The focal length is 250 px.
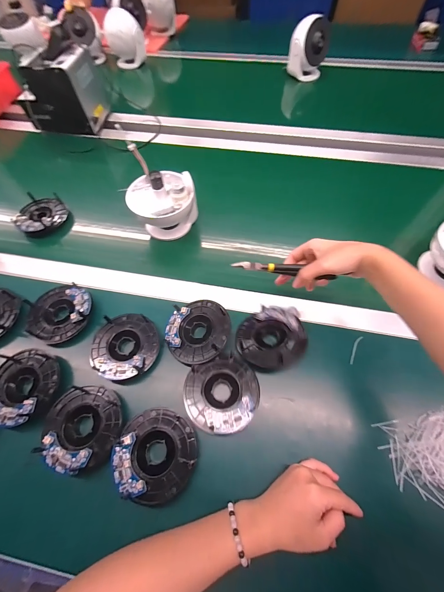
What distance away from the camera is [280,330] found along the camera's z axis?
382mm

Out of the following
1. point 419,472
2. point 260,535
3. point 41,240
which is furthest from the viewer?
point 41,240

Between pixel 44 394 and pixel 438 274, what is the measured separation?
655 mm

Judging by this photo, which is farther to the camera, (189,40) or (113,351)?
(189,40)

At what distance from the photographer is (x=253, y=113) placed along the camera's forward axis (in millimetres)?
1543

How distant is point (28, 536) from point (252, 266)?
0.430 meters

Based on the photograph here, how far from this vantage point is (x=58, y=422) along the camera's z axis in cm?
33.3

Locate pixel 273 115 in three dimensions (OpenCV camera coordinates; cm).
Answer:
(29.5, -104.3, 145.3)

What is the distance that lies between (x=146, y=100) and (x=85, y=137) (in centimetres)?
53.1

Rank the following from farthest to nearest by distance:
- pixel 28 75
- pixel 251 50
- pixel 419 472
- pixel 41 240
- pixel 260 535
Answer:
pixel 251 50 → pixel 28 75 → pixel 41 240 → pixel 419 472 → pixel 260 535

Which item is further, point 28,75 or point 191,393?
point 28,75

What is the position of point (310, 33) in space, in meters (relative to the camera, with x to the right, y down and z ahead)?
(0.255, -0.760, 0.729)

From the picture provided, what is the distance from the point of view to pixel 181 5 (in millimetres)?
1680

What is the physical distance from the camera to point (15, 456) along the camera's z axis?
0.325 metres

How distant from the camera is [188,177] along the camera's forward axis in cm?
45.4

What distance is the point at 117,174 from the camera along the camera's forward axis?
771 mm

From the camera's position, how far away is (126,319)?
398 millimetres

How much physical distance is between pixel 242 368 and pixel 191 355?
0.252 feet

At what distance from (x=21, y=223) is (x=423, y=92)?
1.487 meters

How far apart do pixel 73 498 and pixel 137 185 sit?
486mm

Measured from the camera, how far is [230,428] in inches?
12.36

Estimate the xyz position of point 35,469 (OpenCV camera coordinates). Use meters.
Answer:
(-0.237, 0.221, 0.321)
